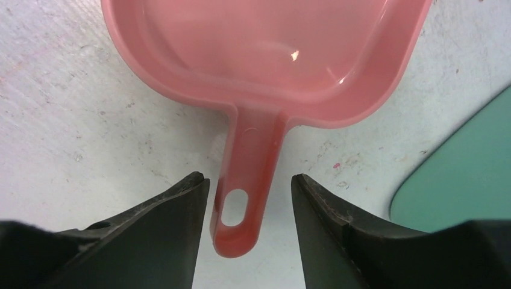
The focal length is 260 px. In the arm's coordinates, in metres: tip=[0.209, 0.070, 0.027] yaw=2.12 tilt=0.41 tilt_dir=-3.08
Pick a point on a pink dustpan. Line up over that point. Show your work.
Pink dustpan: pixel (284, 62)
Where the gripper would land: (248, 176)
Gap right in the picture ≈ 0.025 m
Gap up in the picture ≈ 0.058 m
Picture right, in the arm's axes = (cos(yaw), sin(yaw)) = (cos(2.12), sin(2.12)) = (-0.522, 0.853)
Picture up, in the arm's axes = (-sin(yaw), cos(yaw)) = (-0.853, -0.522)
Move = gap right × picture right + gap up × picture up = 0.025 × (-0.522, 0.853) + 0.058 × (-0.853, -0.522) = (-0.063, -0.009) m
Goal = tip + move = (0.209, 0.070) + (-0.063, -0.009) = (0.146, 0.061) m
Length of the move = √((-0.063)² + (-0.009)²) = 0.064 m
Lined up before the move (within 0.02 m)? 0.064 ≥ 0.02, so no
